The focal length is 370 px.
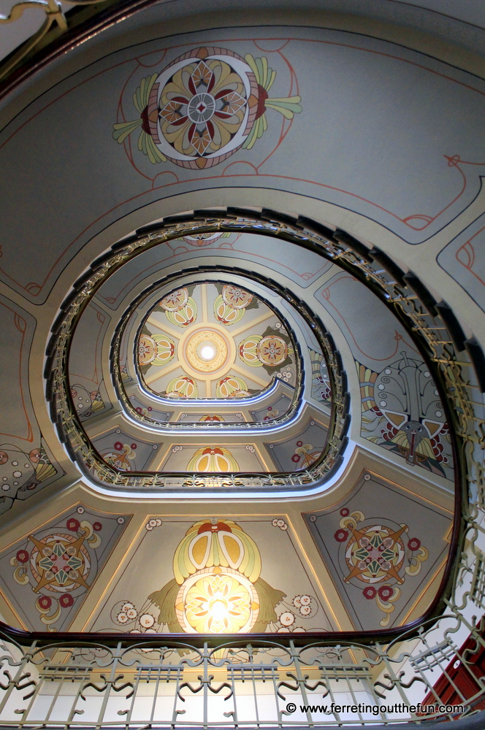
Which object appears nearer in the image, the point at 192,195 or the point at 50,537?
the point at 192,195

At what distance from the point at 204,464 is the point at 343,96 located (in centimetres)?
841

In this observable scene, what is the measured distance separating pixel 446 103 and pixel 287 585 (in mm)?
6385

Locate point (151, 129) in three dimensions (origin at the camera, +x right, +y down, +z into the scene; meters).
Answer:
(-0.83, -2.16, 3.39)

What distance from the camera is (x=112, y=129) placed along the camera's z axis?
335cm

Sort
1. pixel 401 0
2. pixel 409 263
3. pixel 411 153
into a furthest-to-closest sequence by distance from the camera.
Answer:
1. pixel 409 263
2. pixel 411 153
3. pixel 401 0

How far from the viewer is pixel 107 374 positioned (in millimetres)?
9203

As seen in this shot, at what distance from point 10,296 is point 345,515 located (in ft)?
19.4

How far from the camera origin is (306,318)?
7.59 metres

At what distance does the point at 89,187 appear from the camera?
3.74 meters

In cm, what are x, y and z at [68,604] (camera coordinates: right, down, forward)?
(-262, 361, 557)

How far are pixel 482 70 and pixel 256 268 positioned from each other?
548cm

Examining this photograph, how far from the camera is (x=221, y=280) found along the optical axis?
10672 millimetres

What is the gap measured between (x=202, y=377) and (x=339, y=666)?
1254 cm

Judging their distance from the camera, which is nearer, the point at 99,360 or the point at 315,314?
the point at 315,314

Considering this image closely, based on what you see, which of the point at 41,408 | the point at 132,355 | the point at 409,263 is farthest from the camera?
the point at 132,355

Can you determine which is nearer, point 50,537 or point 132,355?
point 50,537

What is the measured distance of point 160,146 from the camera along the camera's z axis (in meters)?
3.51

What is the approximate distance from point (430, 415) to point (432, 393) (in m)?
0.36

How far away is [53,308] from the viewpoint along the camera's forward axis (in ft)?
15.4

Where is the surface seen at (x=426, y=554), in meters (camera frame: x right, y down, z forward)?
(2.80, 2.89, 5.64)

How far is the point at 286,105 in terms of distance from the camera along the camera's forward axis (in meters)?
3.21

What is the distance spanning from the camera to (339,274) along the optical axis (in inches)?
247
